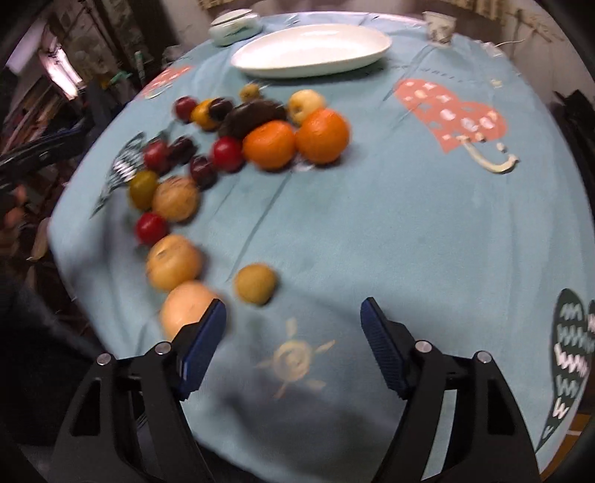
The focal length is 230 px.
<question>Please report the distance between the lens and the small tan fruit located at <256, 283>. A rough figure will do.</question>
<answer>14 centimetres from the camera.</answer>
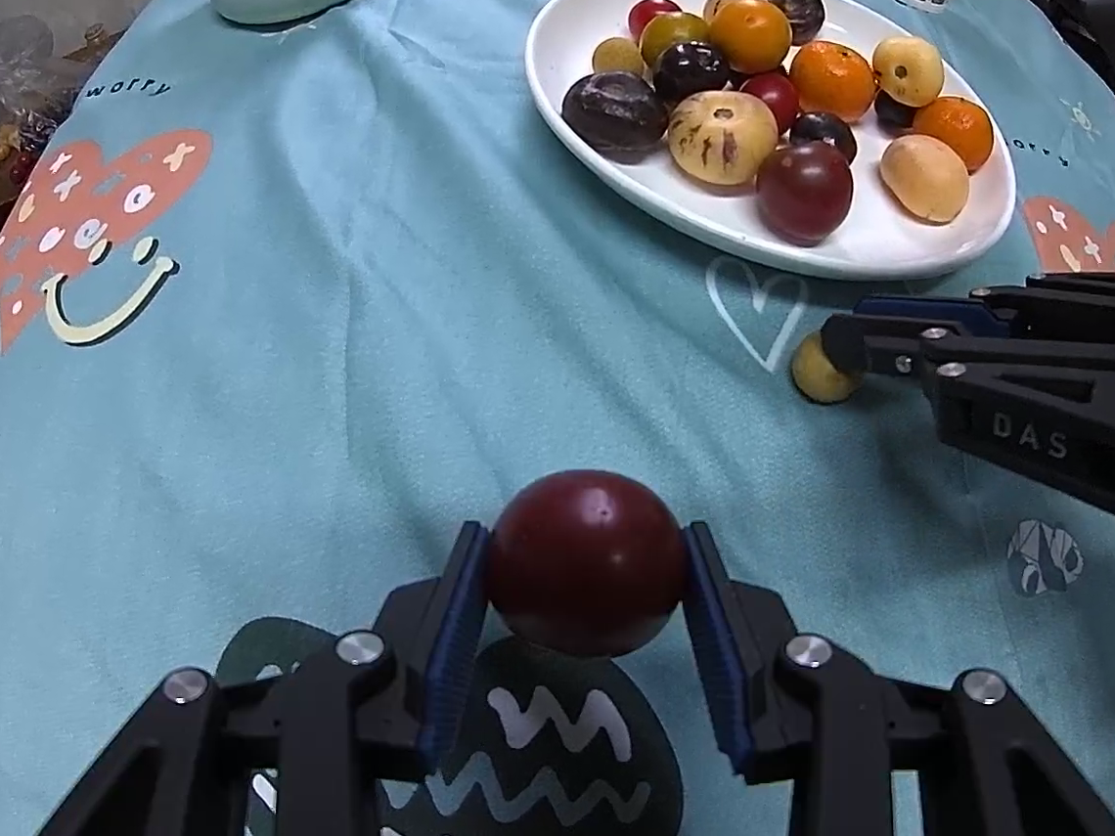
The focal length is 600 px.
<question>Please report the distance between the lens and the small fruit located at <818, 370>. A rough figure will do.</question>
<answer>19 centimetres from the camera.</answer>
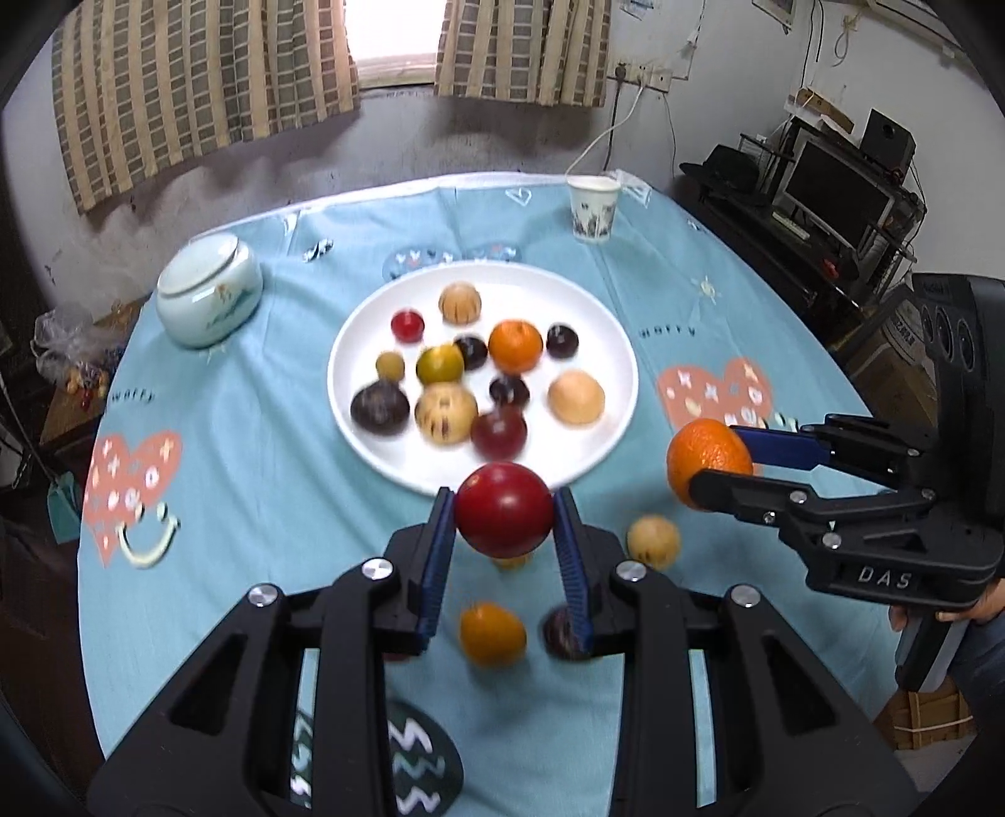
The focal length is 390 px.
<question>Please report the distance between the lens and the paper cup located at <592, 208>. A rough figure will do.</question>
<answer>45 centimetres from the camera.</answer>
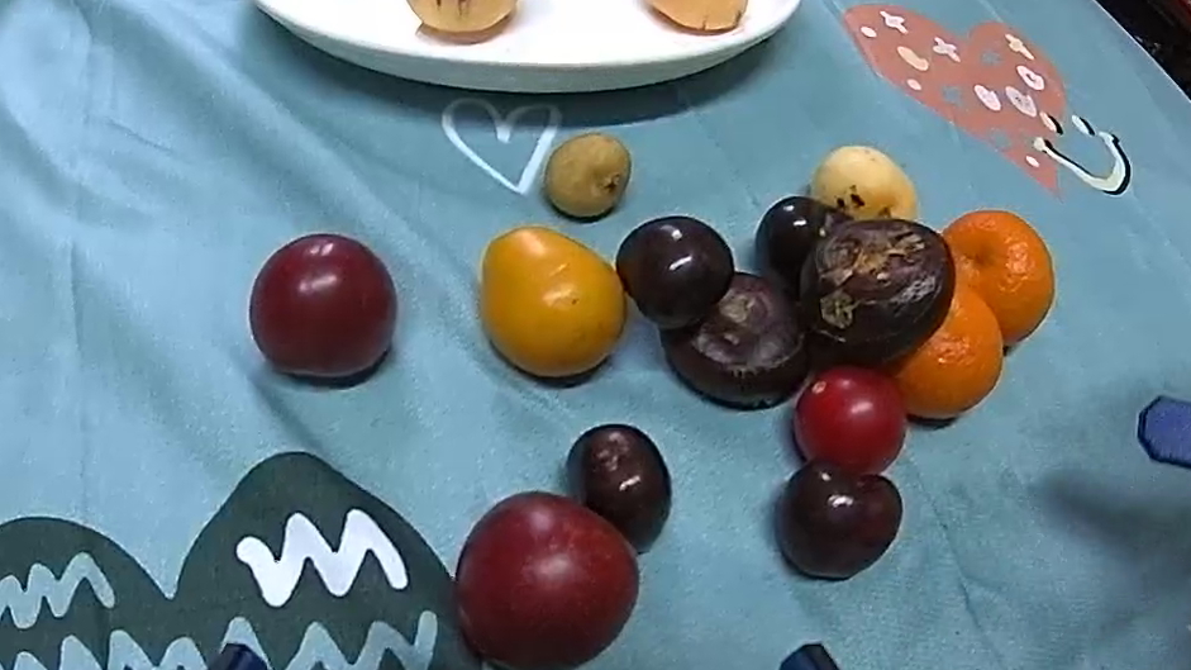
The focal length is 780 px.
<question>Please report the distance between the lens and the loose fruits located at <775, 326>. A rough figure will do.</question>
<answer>21 centimetres from the camera.</answer>
